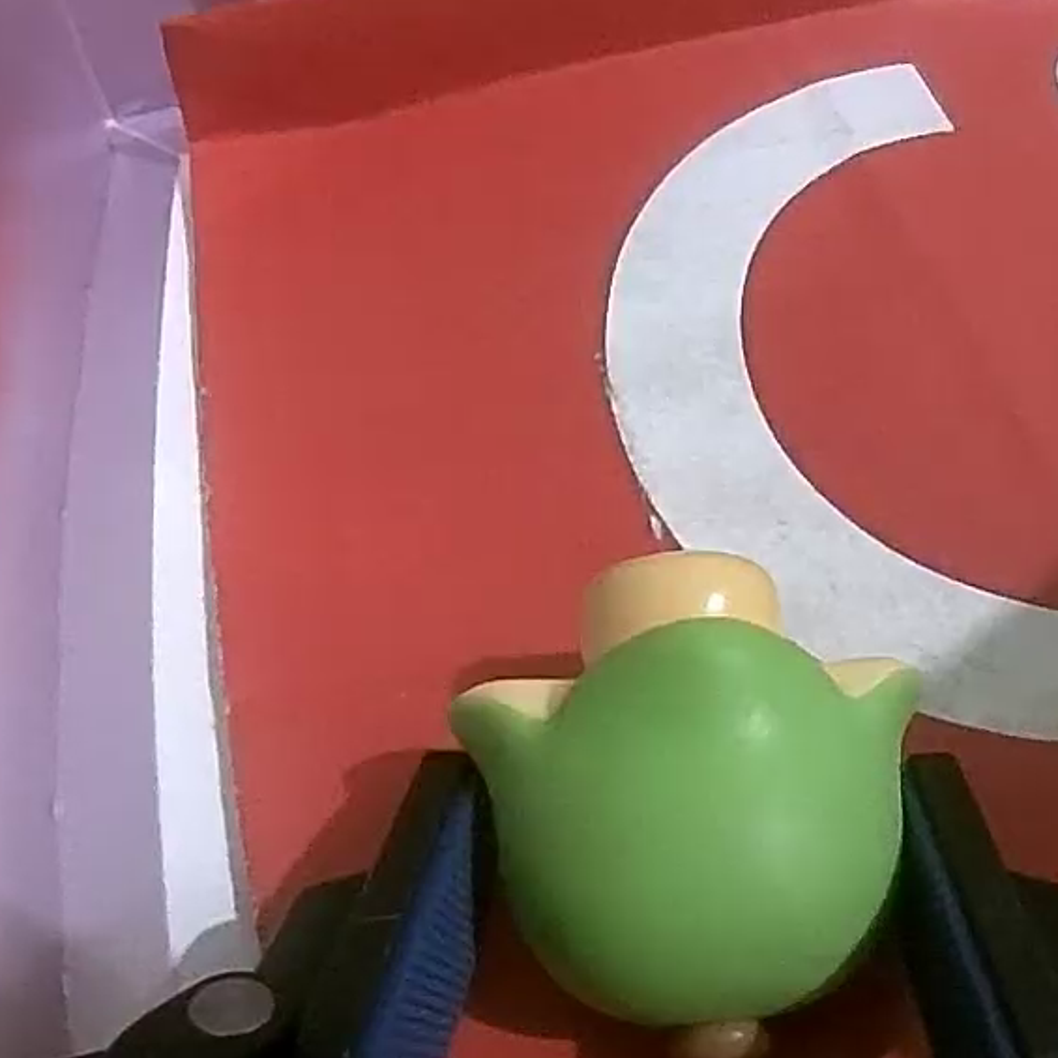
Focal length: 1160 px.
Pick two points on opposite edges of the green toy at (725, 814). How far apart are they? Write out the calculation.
True size ≈ 3.9 cm
Edges: (582, 653), (855, 962)
Apparent size = √((855 - 582)² + (962 - 653)²) = 412 px
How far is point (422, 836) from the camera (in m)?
0.096
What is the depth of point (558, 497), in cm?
15.8
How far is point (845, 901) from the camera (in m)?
0.099
